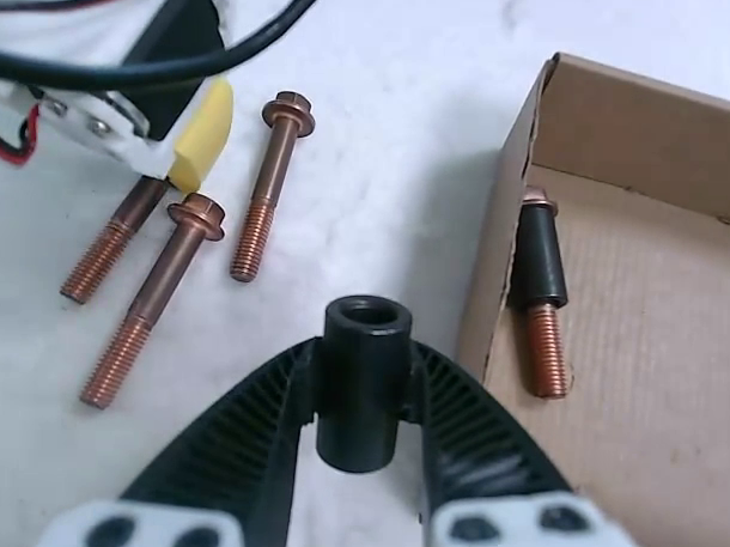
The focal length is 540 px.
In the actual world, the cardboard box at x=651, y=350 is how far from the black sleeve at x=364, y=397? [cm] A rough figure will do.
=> I'd say 13 centimeters.
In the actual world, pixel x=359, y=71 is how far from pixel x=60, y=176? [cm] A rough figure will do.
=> I'd say 13 centimeters.
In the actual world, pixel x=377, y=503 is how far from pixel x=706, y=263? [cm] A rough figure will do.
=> I'd say 16 centimeters.
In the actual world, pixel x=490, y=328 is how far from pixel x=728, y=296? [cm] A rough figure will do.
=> I'd say 13 centimeters.
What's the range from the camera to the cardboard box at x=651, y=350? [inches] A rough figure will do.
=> 8 inches from the camera.
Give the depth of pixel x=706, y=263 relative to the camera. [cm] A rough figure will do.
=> Its depth is about 22 centimeters.
